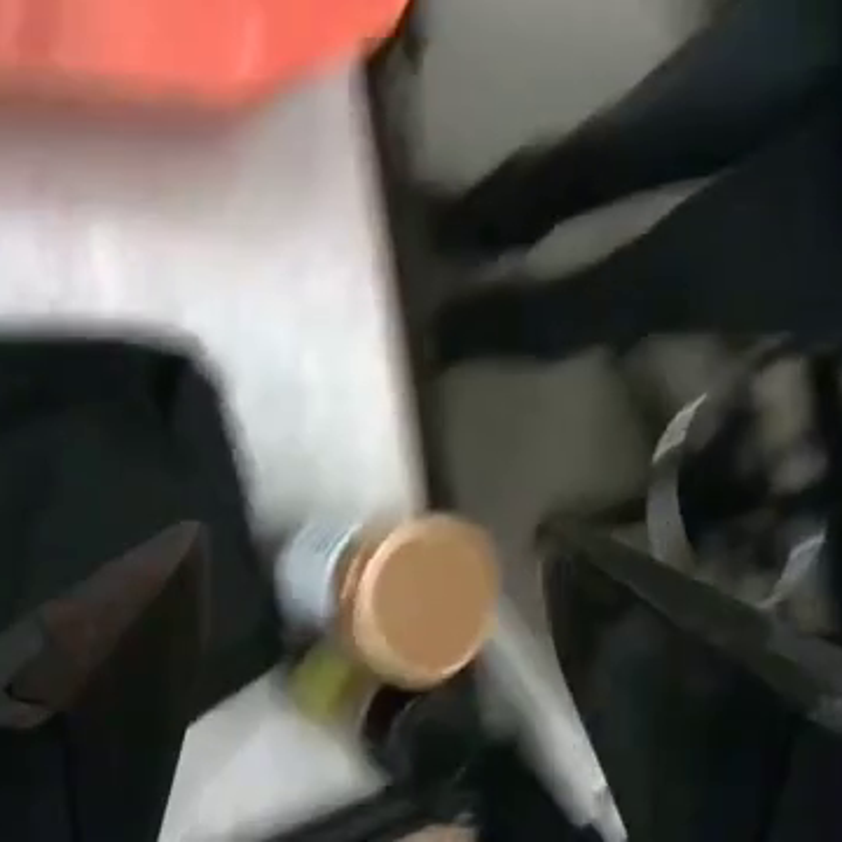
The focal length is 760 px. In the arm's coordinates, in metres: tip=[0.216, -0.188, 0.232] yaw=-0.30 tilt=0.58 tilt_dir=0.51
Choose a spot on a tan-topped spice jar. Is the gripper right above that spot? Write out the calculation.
Tan-topped spice jar: pixel (410, 599)
Going straight down, the gripper lands at: (121, 504)
Error right in the picture ~ 0.092 m
Error up in the picture ~ -0.034 m
Picture right, in the arm's axes = (cos(yaw), sin(yaw)) = (cos(-0.30), sin(-0.30)) = (0.955, -0.296)
Picture up, in the arm's axes = (-sin(yaw), cos(yaw)) = (0.296, 0.955)
Move = error right * picture right + error up * picture up = 0.092 * (0.955, -0.296) + (-0.034) * (0.296, 0.955) = (0.078, -0.060) m
Goal = tip + move = (0.216, -0.188) + (0.078, -0.060) = (0.294, -0.248) m
Length of the move = sqrt(0.078**2 + (-0.060)**2) = 0.098 m
Lined up (within 0.02 m)? 0.098 >= 0.02, so no
